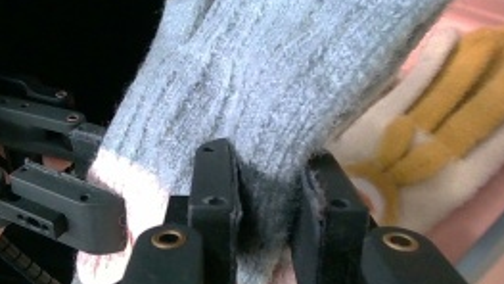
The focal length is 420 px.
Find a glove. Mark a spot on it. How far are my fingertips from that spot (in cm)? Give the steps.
Where the fingertips would meet: pixel (250, 166), depth ~ 11.2 cm
Glove: pixel (437, 137), depth ~ 21.1 cm
Ahead = object depth - fingertip depth = 21.1 - 11.2 = 9.9 cm
Right of the fingertips ~ 10.3 cm
Down from the fingertips ~ -0.9 cm
Distance = sqrt(ahead**2 + right**2 + down**2) = sqrt(9.9**2 + 10.3**2 + (-0.9)**2) = 14.3 cm
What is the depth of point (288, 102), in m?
0.09
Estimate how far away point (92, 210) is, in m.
0.13
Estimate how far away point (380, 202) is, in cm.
19.9
